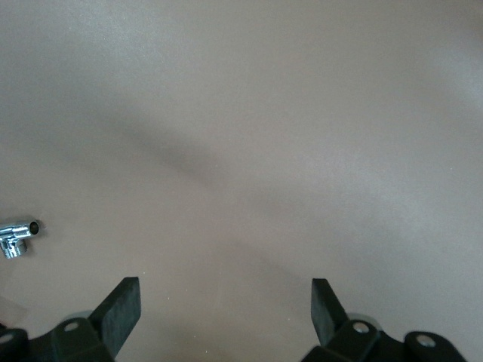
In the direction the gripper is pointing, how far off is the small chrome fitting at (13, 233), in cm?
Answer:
It's 14.2 cm.
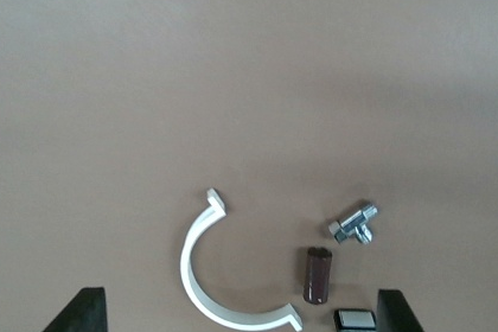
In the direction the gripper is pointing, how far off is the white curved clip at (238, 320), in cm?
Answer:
It's 37.0 cm.
